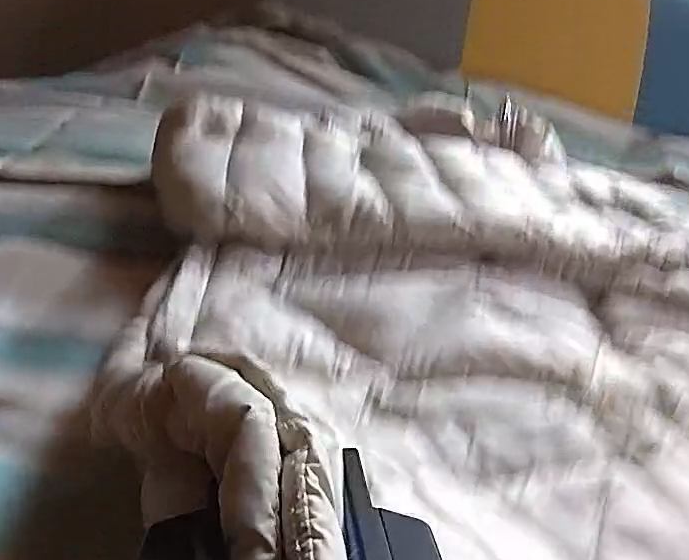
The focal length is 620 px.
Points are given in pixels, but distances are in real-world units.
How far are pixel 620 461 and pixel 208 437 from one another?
0.492ft

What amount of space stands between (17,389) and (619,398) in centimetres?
23.7

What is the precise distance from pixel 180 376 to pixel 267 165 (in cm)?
23.9

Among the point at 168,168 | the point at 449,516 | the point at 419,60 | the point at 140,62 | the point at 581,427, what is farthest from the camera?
the point at 419,60

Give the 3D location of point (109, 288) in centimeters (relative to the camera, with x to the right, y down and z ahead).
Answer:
(-11.8, 0.3, 29.7)

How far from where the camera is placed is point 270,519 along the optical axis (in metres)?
0.090

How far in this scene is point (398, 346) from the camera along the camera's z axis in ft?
0.802

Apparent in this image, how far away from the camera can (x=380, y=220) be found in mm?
327

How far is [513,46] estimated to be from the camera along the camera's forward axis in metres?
1.053

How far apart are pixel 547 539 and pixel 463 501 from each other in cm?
2.8

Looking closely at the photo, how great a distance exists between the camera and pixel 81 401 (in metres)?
0.221

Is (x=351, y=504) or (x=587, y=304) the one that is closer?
(x=351, y=504)

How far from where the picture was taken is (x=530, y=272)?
343 millimetres

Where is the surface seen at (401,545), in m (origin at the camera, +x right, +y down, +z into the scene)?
(0.009, 0.040, 0.087)

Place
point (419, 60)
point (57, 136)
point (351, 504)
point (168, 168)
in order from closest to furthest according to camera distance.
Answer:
point (351, 504) < point (168, 168) < point (57, 136) < point (419, 60)

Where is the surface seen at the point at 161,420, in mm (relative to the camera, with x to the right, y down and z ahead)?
(-38, 29, 123)

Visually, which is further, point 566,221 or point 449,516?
point 566,221

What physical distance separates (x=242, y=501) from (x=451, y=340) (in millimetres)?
166

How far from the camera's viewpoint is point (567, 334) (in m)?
0.280

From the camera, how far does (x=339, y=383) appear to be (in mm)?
221

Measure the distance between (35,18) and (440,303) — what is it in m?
1.473

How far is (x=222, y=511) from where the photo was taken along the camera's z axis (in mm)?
93

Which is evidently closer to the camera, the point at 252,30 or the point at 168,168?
the point at 168,168
